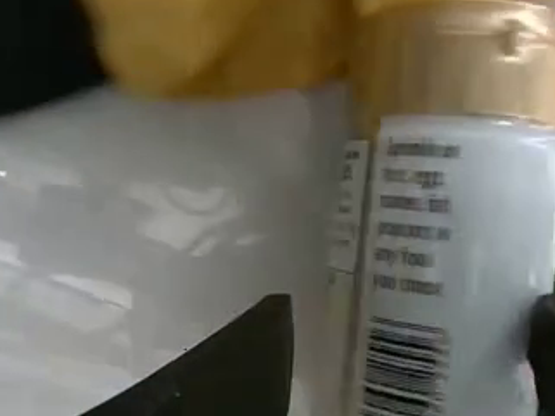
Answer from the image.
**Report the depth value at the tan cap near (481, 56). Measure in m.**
0.11

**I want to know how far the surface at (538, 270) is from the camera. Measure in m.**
0.10

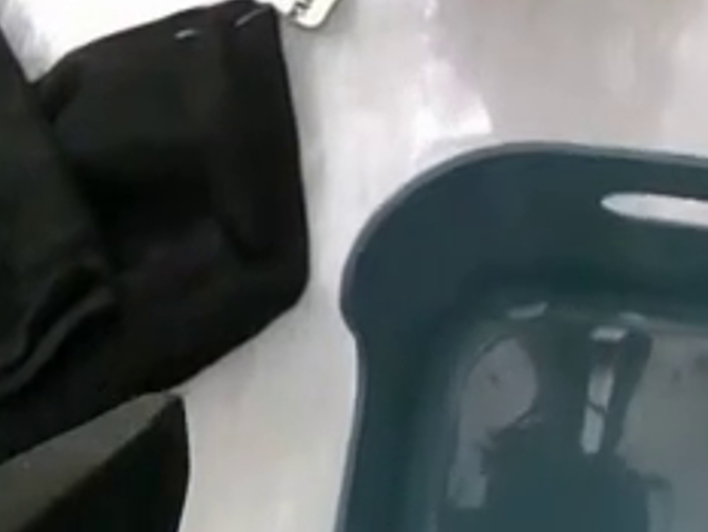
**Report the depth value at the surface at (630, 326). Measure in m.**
0.33

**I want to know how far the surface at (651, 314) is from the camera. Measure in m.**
0.33

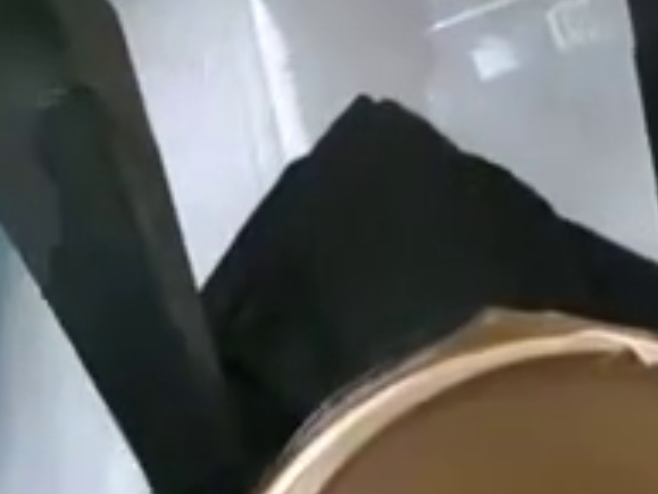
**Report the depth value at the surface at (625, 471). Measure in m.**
0.09

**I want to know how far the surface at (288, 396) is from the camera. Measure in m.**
0.42

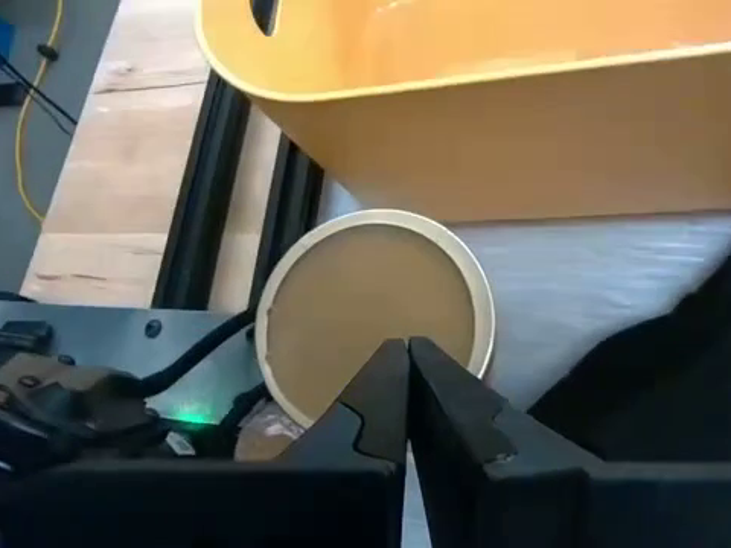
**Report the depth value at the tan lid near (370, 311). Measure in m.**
0.13

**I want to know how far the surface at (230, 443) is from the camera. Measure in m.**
0.21

